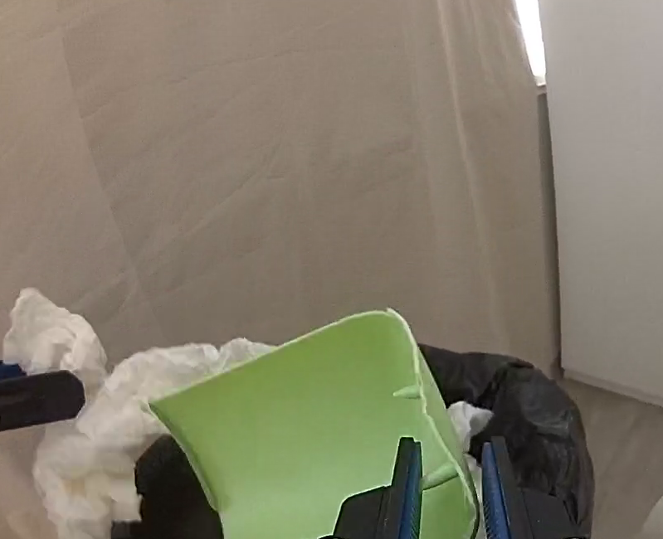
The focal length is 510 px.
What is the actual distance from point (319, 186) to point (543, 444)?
0.559 m

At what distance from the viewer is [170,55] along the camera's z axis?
0.542 metres

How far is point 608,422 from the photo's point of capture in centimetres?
123.6

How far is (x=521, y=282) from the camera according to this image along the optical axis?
116.2 centimetres

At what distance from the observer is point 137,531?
239mm

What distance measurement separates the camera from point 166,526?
25.8 centimetres

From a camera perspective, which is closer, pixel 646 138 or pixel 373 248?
pixel 373 248

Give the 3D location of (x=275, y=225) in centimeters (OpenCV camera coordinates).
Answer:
(-7.6, -5.8, 68.0)

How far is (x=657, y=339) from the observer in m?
1.123

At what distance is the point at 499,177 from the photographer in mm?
1024

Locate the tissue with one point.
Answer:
(87,439)

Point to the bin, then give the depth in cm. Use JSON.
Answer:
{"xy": [525, 415], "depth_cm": 22.4}

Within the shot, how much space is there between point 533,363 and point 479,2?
3.056 ft

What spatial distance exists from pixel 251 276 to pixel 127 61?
12.49 inches

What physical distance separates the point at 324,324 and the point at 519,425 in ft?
1.795

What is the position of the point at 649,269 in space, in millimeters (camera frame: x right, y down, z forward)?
(759, -15, 1062)

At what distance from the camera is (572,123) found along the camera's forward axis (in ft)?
3.486

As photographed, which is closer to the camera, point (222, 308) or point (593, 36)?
point (222, 308)

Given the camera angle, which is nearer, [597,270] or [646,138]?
[646,138]
